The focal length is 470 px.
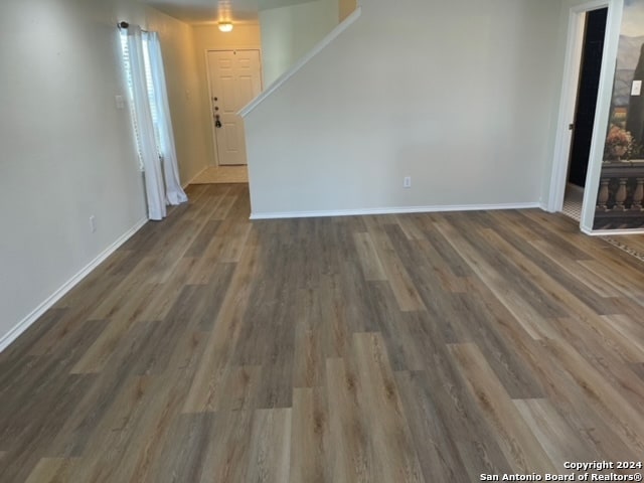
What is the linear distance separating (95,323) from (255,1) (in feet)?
13.8

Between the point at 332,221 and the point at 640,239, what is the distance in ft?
9.37

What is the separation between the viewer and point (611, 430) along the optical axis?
6.50 ft

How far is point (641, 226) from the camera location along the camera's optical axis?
4414mm

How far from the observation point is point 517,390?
2.24 m

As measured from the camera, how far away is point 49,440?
2008 millimetres

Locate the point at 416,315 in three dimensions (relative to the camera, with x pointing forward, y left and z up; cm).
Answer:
(298, -59, -47)

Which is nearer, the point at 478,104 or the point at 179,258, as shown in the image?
the point at 179,258

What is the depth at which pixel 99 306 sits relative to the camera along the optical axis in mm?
3240

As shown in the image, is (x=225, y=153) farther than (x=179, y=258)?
Yes

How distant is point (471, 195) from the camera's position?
17.3ft

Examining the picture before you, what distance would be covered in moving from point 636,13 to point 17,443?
5085 millimetres

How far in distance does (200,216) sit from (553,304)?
3.74 meters

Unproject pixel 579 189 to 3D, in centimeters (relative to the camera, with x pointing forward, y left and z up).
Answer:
(581, -317, 64)

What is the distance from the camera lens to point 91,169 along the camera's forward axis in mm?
3963

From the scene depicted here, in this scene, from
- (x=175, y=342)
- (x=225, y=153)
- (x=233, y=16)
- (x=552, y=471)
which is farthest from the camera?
(x=225, y=153)

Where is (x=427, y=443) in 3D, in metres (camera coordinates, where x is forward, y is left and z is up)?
(1.94, -0.43, -0.83)

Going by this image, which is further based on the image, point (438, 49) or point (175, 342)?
point (438, 49)

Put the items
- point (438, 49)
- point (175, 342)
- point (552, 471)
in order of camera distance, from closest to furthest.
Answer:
point (552, 471) < point (175, 342) < point (438, 49)

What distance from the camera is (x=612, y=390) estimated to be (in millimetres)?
2223

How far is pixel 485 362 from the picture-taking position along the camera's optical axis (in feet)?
8.10

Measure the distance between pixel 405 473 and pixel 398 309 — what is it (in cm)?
135

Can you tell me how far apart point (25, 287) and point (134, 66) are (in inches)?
108
